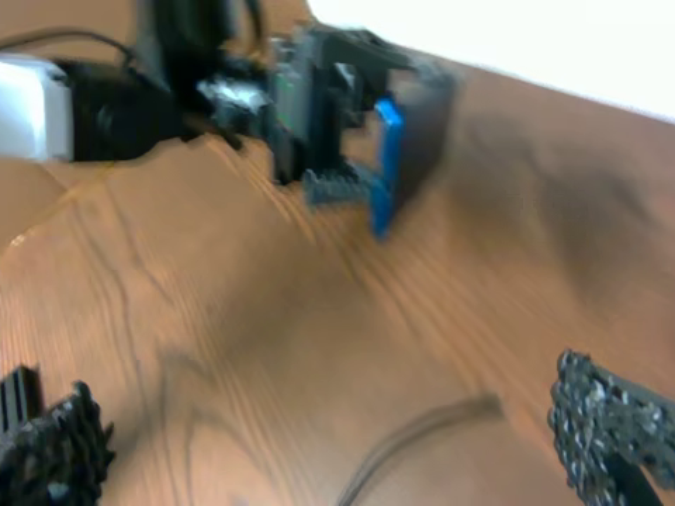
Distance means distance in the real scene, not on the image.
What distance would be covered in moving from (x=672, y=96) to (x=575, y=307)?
0.805 ft

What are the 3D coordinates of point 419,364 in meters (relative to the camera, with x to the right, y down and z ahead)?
(0.073, 0.100, 0.413)

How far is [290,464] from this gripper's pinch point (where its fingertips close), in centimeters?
33.8

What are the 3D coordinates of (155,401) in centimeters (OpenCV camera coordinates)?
(-19.8, 16.1, 48.5)

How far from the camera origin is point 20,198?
792 mm

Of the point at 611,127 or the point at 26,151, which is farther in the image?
the point at 611,127

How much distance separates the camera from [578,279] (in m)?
0.412

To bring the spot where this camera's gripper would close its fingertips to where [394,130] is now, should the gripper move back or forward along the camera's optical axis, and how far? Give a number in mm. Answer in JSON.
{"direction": "forward", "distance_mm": 122}

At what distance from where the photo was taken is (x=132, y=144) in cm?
29.4

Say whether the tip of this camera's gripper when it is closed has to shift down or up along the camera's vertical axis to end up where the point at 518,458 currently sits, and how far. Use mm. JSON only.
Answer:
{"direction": "down", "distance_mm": 118}

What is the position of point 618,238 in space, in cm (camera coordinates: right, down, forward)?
(25.2, -1.3, 42.3)

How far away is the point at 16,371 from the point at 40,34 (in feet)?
1.686

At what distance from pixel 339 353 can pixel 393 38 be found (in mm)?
565

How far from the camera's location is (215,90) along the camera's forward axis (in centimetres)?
31.6

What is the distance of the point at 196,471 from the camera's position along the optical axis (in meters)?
0.419

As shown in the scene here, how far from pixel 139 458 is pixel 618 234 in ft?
1.662

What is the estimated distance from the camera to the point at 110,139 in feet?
0.928

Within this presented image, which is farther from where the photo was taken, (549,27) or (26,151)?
(549,27)

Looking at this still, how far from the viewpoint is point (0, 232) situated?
799 mm

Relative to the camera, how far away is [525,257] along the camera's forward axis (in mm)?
443

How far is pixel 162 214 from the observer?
0.698m

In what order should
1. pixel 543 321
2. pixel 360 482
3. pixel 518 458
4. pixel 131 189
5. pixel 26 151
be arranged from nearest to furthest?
pixel 26 151, pixel 518 458, pixel 360 482, pixel 543 321, pixel 131 189

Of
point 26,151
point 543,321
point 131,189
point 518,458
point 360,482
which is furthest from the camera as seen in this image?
point 131,189

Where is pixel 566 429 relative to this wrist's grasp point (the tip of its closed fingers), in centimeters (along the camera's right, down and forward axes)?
(5.0, 0.0, -0.4)

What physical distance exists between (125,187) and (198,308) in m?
0.368

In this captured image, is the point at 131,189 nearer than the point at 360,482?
No

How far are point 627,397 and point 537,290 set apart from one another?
365 millimetres
